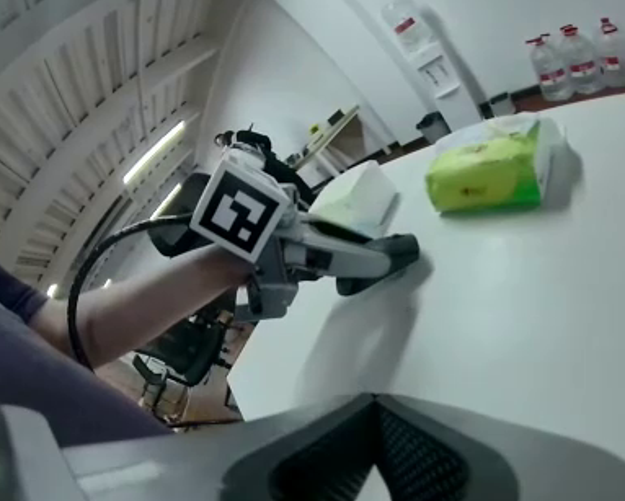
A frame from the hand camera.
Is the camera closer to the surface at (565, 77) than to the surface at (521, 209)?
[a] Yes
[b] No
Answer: b
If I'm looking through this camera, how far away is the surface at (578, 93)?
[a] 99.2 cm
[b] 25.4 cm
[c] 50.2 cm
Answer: a
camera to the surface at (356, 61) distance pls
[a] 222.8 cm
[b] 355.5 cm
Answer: a
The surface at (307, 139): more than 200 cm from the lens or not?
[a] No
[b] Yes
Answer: b
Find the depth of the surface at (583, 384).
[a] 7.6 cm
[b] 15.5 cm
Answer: a
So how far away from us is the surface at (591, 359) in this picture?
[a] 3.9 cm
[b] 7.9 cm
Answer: b
